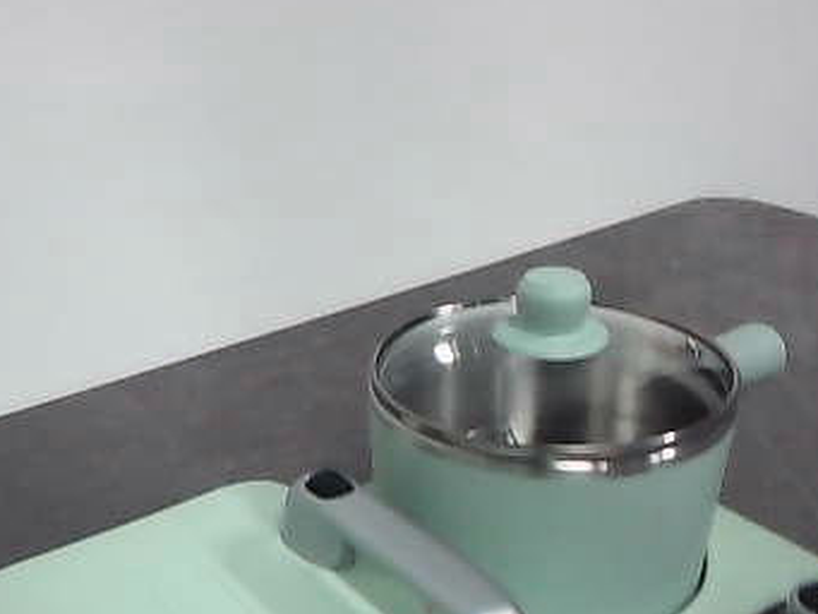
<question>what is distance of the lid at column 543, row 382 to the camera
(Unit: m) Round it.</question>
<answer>0.48 m.</answer>
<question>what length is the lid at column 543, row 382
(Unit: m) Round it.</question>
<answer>0.15 m.</answer>
